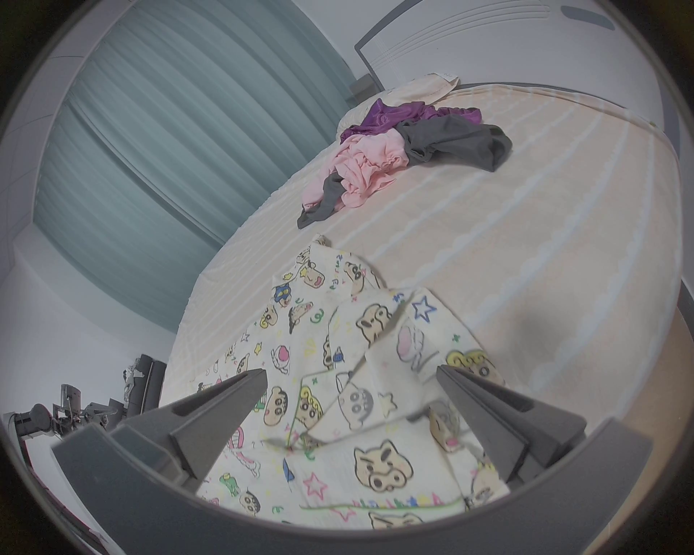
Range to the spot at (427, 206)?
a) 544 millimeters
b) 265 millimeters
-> b)
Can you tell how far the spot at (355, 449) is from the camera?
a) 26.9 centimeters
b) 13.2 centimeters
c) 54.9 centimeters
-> b)
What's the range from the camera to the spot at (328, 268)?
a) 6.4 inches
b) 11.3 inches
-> b)
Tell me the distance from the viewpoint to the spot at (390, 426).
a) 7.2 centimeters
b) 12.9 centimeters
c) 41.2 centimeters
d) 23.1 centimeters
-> b)
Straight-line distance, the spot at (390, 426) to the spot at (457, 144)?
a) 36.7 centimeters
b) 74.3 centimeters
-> a)
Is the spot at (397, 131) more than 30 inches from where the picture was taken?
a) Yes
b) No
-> b)
